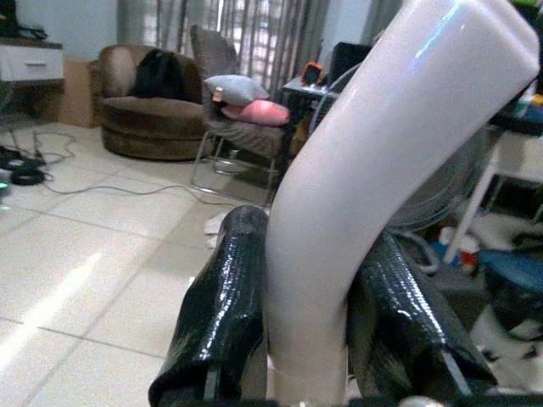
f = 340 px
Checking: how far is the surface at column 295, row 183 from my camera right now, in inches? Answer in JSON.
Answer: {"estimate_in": 2.7}
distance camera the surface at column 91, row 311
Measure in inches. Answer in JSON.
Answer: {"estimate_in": 37.0}
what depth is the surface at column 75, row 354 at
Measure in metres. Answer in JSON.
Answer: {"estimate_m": 0.821}
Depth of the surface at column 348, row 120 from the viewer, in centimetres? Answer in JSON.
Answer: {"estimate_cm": 6.2}
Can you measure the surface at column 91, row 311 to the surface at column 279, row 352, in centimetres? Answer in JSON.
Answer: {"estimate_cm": 103.2}
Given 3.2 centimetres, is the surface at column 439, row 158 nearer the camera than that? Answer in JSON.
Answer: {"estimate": false}
